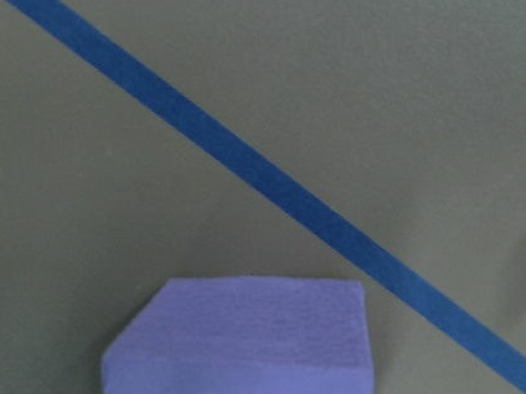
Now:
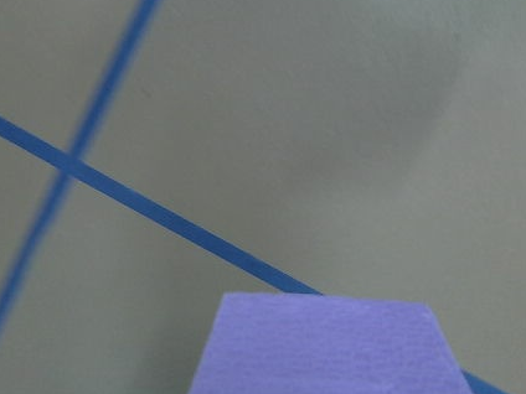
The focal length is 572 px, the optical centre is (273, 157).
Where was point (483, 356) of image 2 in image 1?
[491, 277]
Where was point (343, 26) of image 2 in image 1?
out of view
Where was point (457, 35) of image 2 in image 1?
out of view
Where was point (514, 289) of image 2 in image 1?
out of view
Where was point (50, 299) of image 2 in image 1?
out of view
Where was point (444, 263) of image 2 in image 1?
[458, 111]
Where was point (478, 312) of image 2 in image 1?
[497, 205]
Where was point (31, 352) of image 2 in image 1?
out of view
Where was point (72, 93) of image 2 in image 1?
out of view
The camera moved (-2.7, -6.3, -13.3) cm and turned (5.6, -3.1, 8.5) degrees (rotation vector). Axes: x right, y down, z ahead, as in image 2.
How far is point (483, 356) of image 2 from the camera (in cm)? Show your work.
Same point in image 1: (491, 277)
Lens distortion: small
Without the rotation = (491, 277) rotated by (-5.6, 3.1, -8.5) degrees = (553, 302)
Disparity in x = 553 - 483 = 70 px
Pixels from centre = 553 - 273 = 280 px
Depth = (focal length · move right - pixels from centre · move ahead) / disparity = (572 · (-2.7) - 280 · (-13.3)) / 70 = (-1544.4 - (-3724)) / 70 = 2179.6 / 70 = 31.1 cm
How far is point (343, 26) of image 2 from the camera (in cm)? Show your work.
Same point in image 1: out of view, so can't triangulate
Depth by eye ≈ 29.7 cm
